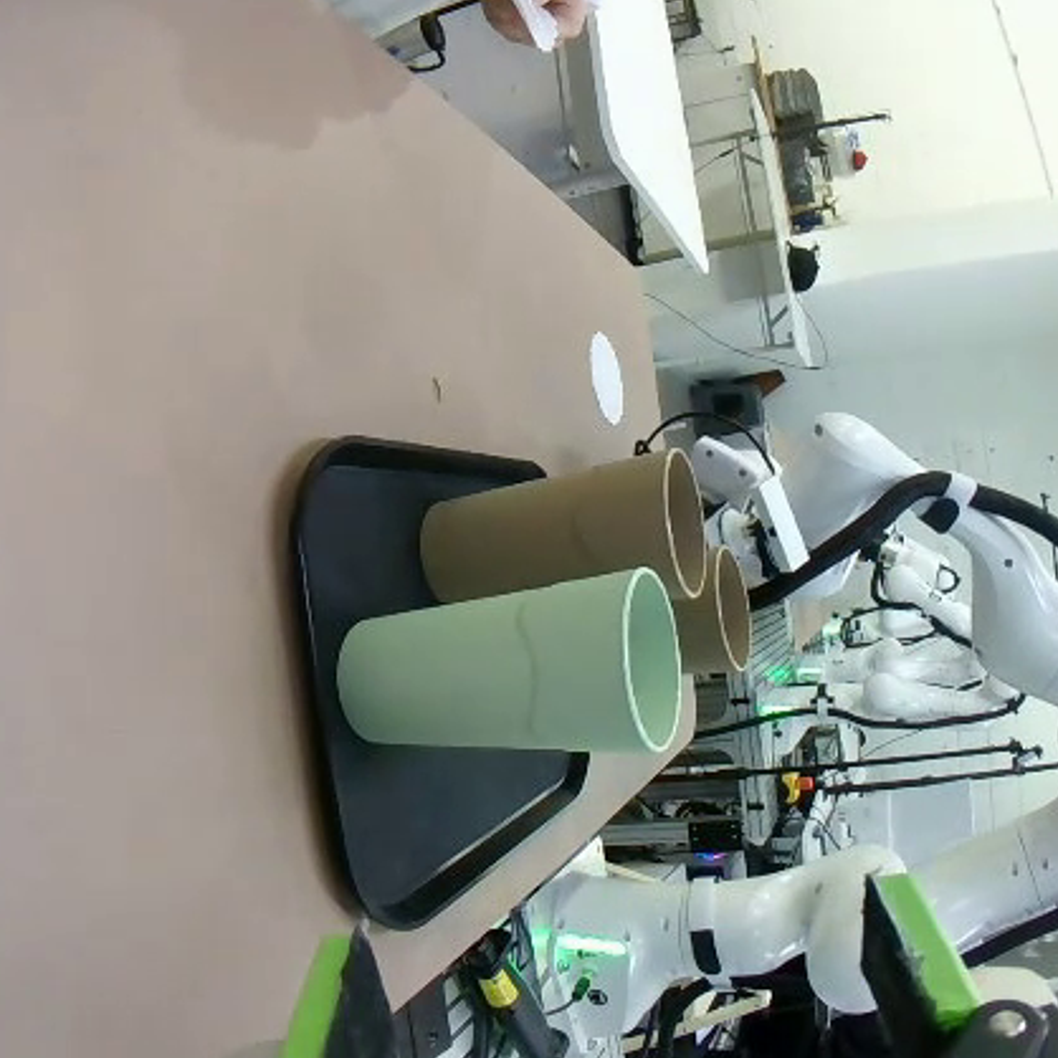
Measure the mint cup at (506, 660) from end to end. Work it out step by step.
Real span ≈ 16.8 cm
Edge pixels: (340, 660), (679, 660)
Span in the image = 679 - 340 = 339 px
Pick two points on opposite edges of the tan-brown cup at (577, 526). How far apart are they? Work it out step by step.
Real span ≈ 16.4 cm
Edge pixels: (423, 526), (702, 526)
Span in the image = 702 - 423 = 279 px
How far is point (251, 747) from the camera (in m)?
0.38
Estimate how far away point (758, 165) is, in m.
4.39
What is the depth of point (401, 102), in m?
0.56
